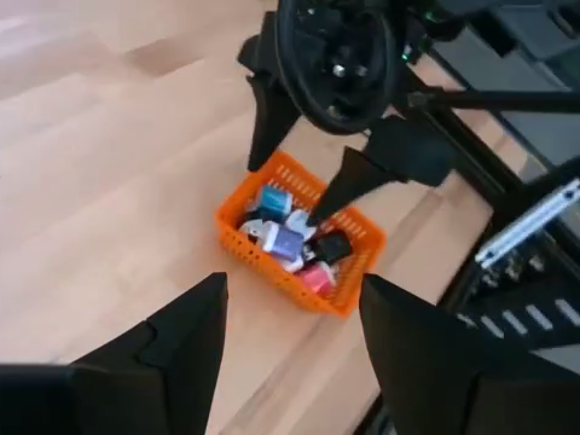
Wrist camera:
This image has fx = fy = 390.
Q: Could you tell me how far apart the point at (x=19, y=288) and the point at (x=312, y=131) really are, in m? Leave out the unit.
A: 0.381
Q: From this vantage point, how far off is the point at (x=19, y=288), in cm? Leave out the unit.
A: 30.8
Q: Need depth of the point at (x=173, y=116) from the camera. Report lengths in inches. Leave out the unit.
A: 17.5
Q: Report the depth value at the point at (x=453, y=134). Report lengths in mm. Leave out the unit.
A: 628
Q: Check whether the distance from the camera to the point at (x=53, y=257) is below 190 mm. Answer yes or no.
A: no
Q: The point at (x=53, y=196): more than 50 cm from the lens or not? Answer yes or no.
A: no
